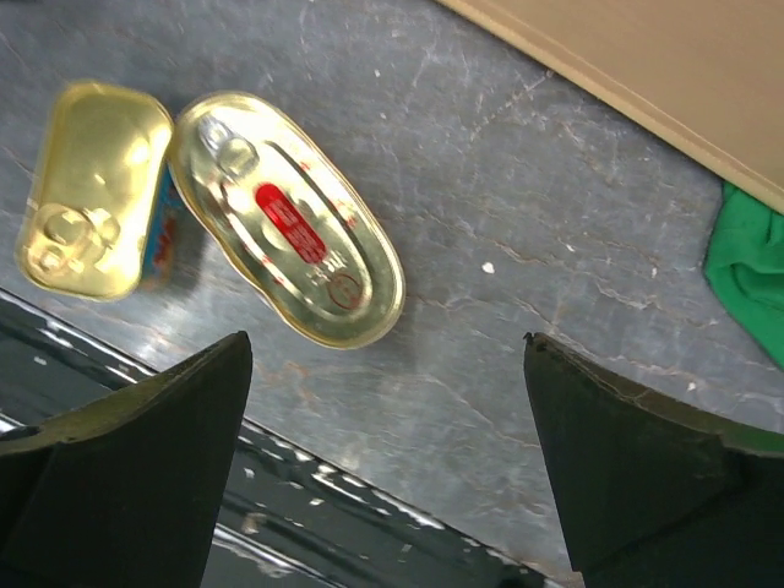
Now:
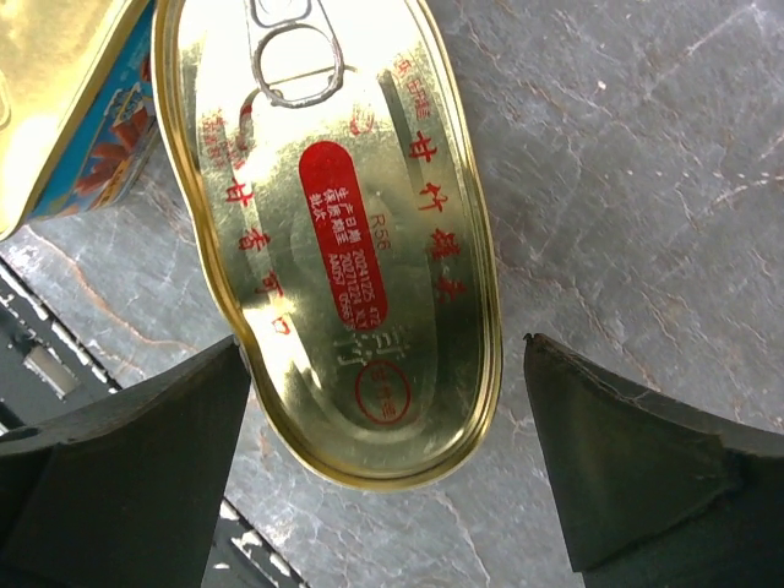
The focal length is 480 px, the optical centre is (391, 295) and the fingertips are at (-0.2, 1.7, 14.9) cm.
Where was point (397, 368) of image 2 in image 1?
[346, 275]
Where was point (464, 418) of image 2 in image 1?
[392, 284]
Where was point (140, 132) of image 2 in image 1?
[172, 231]
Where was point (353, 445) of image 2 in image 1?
[343, 327]
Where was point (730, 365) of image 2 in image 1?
[538, 216]
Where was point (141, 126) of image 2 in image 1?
[172, 228]
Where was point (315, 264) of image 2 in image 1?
[282, 241]
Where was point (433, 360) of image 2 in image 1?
[360, 261]
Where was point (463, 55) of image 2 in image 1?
[311, 132]
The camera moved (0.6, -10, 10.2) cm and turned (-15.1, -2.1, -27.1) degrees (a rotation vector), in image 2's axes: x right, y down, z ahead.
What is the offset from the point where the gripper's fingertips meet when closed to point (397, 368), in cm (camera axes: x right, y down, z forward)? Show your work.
In image 1: (346, 275)
Lens distortion: small
With the camera's turn undone = (346, 275) rotated by (15.1, 2.1, 27.1) degrees = (407, 133)
Shift in y = 133 - 368 = -235 px
Pixels from centre = 133 - 295 = -162 px
Depth = (focal length * move down - pixels from centre * move ahead) / shift = (480 * (-10) - (-162) * 10.2) / (-235) = (-4800 - (-1652.4)) / (-235) = -3147.6 / (-235) = 13.4 cm
Right of the camera = (x - centre x) * depth / focal length = (397 - 391) * 13.4 / 480 = 0.2 cm
Down from the camera = (y - centre y) * depth / focal length = (368 - 295) * 13.4 / 480 = 2.0 cm
Offset = (right, down, depth) - fingertips = (0.2, 2.0, 13.4) - (-0.2, 1.7, 14.9) = (0.4, 0.3, -1.5) cm
Between the fingers? yes
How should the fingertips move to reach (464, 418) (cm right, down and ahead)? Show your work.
In image 1: (392, 284)
Lens distortion: small
With the camera's turn undone = (392, 284) rotated by (15.1, 2.1, 27.1) degrees = (445, 164)
Shift in y = 164 - 418 = -254 px
Pixels from centre = 164 - 295 = -131 px
Depth = (focal length * move down - pixels from centre * move ahead) / shift = (480 * (-10) - (-131) * 10.2) / (-254) = (-4800 - (-1336.2)) / (-254) = -3463.8 / (-254) = 13.6 cm
Right of the camera = (x - centre x) * depth / focal length = (464 - 391) * 13.6 / 480 = 2.1 cm
Down from the camera = (y - centre y) * depth / focal length = (418 - 295) * 13.6 / 480 = 3.5 cm
Offset = (right, down, depth) - fingertips = (2.1, 3.5, 13.6) - (-0.2, 1.7, 14.9) = (2.3, 1.8, -1.3) cm
Between the fingers? maybe
